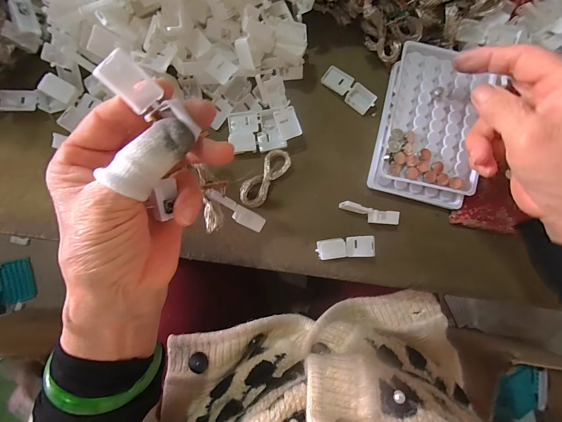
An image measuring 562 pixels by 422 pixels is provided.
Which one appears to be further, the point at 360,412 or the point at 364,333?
the point at 364,333

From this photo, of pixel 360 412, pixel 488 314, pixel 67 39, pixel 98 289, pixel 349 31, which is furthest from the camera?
pixel 488 314

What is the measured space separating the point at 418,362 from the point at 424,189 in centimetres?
19.1

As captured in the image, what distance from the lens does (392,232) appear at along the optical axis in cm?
28.2

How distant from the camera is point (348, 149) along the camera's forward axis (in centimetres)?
27.9

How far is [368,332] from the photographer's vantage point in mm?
306

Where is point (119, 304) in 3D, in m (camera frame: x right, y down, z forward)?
(-0.093, 0.054, 0.162)

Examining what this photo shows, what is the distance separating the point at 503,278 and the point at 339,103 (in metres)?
0.242

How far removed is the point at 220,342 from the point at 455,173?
0.287 m

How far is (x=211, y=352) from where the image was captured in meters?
0.293

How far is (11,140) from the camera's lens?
0.260 m

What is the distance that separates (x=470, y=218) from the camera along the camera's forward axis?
0.916ft

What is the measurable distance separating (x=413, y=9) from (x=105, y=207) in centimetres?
30.1

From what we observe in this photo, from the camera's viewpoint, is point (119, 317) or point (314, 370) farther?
point (314, 370)

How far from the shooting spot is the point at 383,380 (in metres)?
0.206

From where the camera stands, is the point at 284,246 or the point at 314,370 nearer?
the point at 314,370

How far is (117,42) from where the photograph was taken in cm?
21.8

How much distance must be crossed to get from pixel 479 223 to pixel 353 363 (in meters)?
0.188

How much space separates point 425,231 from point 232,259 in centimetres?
19.4

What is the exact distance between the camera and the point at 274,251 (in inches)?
10.68

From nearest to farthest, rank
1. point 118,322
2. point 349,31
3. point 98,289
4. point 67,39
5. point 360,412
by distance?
point 98,289, point 118,322, point 360,412, point 67,39, point 349,31

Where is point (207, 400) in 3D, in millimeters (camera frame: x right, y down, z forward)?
(-74, 189, 281)

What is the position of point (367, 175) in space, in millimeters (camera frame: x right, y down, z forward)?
(84, -35, 275)
